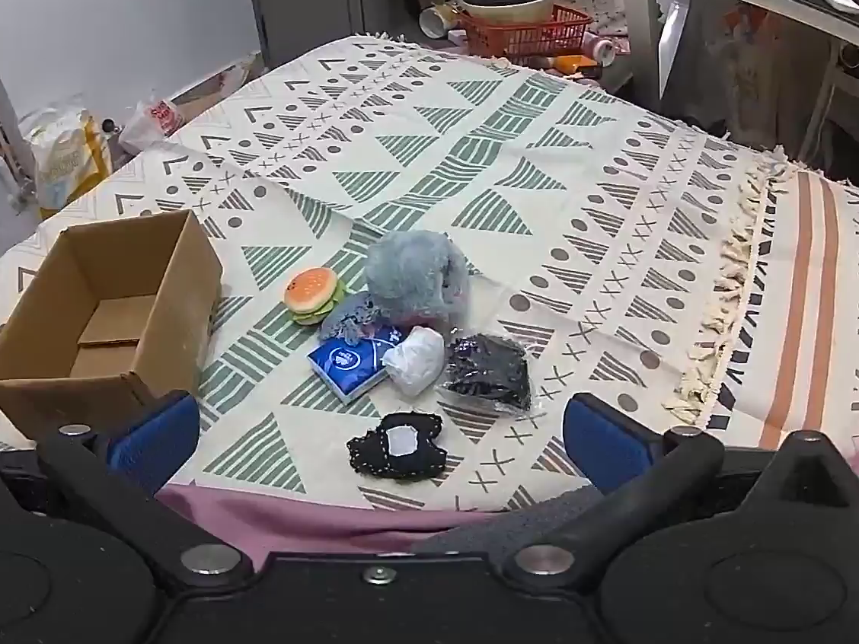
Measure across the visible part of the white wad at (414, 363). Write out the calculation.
Physical size ≈ 4.9 cm
Edge pixels: (393, 382), (443, 338)
Size in pixels = sqrt((443 - 393)^2 + (382 - 338)^2) = 67 px
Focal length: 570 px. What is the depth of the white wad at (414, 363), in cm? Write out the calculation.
Distance = focal length * physical size / size in pixels = 570 * 4.9 / 67 = 41.7 cm
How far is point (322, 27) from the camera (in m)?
1.668
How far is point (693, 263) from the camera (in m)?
0.494
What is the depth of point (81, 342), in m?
0.497
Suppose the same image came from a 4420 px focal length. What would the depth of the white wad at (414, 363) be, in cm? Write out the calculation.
Distance = focal length * physical size / size in pixels = 4420 * 4.9 / 67 = 323.3 cm
